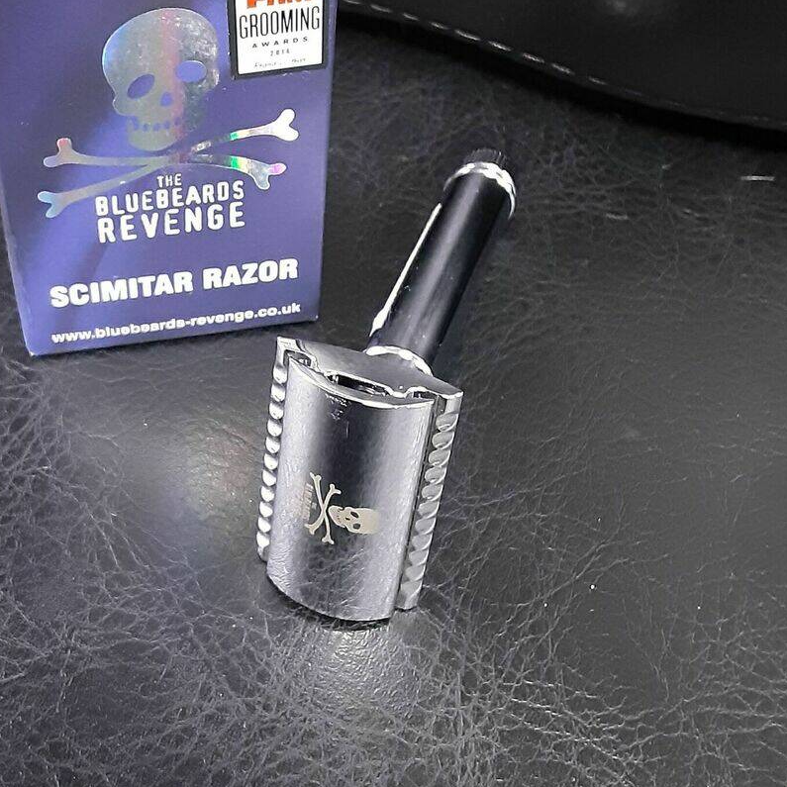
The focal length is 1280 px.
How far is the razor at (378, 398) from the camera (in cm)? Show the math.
Edge pixels: (478, 153), (362, 625)
Actual size across the view ~ 8.1 cm
Size in pixels = sqrt((478 - 362)**2 + (625 - 153)**2) = 486 px
Distance = focal length * actual size / size in pixels = 1280 * 8.1 / 486 = 21.3 cm
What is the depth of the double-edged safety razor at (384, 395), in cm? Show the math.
Edge pixels: (474, 157), (359, 625)
Actual size across the view ~ 8.0 cm
Size in pixels = sqrt((474 - 359)**2 + (625 - 157)**2) = 482 px
Distance = focal length * actual size / size in pixels = 1280 * 8.0 / 482 = 21.2 cm
